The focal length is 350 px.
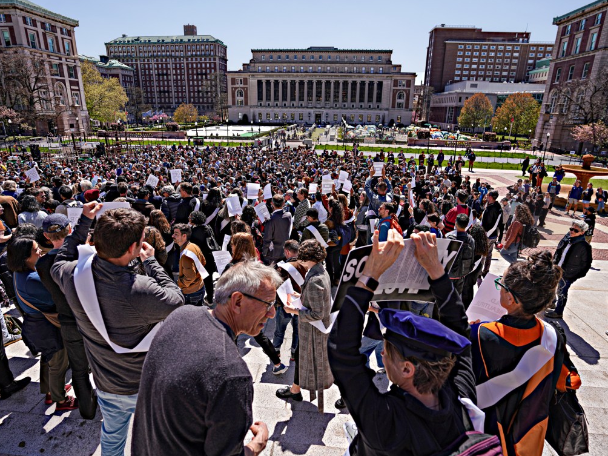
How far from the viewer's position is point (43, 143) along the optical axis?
4738 cm

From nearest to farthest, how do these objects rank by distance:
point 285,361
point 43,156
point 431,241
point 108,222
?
point 431,241, point 108,222, point 285,361, point 43,156

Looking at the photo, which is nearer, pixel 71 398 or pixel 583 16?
pixel 71 398

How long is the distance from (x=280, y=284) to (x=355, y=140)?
52.9 metres

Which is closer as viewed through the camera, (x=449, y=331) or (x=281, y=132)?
(x=449, y=331)

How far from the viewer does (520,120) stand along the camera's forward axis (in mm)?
68720

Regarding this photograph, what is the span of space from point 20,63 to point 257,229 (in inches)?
2654

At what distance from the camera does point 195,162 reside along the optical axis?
2252 cm

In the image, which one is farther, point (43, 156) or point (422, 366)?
point (43, 156)

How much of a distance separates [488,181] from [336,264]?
21.6 m

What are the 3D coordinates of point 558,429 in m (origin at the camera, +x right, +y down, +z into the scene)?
(1.90, 1.50, 2.62)

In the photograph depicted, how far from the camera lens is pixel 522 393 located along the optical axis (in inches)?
89.9

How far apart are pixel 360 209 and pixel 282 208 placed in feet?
14.0

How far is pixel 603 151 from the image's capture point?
150 feet

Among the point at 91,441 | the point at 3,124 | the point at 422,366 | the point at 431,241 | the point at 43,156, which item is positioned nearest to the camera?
the point at 422,366

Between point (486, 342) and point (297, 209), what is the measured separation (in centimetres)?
685

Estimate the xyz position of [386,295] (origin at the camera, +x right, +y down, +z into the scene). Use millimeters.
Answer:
(476, 385, 2023)

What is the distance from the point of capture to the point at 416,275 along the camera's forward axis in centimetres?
203

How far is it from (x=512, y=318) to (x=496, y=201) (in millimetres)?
7888

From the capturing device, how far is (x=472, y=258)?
18.4ft

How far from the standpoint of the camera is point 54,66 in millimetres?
66202

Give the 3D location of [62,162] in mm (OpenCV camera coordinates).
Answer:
(-16068, -4366, 23682)

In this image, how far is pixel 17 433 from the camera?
3783mm
